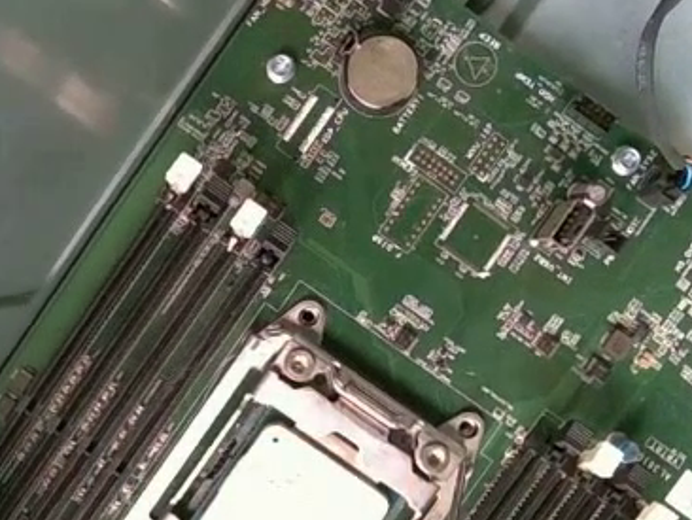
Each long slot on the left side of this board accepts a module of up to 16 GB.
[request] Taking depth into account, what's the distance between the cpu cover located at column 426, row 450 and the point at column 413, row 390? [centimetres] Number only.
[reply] 1.8
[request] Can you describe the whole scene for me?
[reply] A green circuit board is seen from above at an angle, with a metal-framed processor socket near the bottom and long dark slots on both sides of it. A round silver coin battery, small chips, connectors and screws are spread over the upper part. Smooth grey surfaces show at the top corners, and a dark cable comes in at the upper right.
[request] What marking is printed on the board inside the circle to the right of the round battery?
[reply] A white triangle symbol is printed inside the circle.
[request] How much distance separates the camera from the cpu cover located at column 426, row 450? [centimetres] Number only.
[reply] 20.8
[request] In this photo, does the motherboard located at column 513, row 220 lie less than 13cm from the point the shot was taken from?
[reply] nope
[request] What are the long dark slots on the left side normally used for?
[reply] They are normally used to hold memory modules.
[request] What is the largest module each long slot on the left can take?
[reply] Up to 16 GB.
